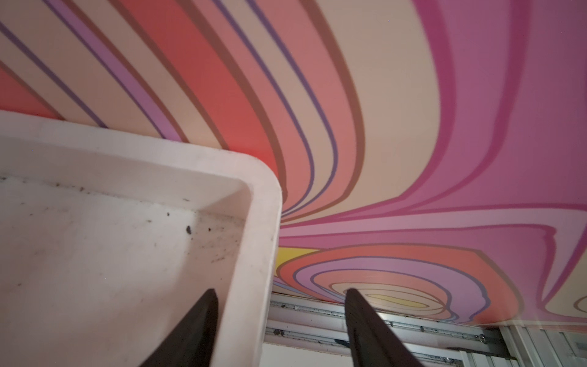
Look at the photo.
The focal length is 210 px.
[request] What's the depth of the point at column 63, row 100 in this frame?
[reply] About 101 millimetres.
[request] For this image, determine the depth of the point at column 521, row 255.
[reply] About 144 millimetres.
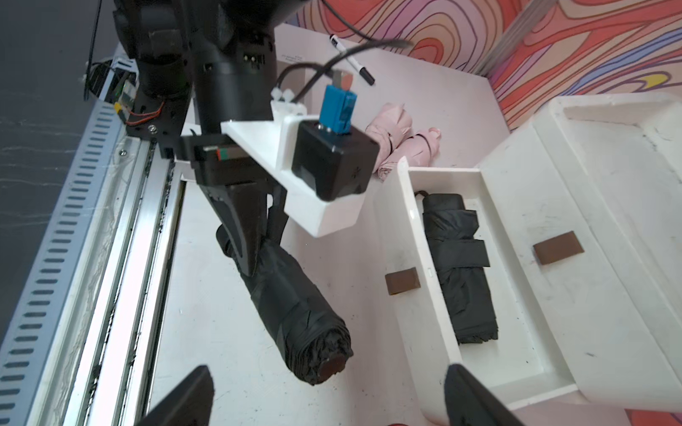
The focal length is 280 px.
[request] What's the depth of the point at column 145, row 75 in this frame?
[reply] About 385 millimetres.
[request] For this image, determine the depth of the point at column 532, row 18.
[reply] About 730 millimetres.
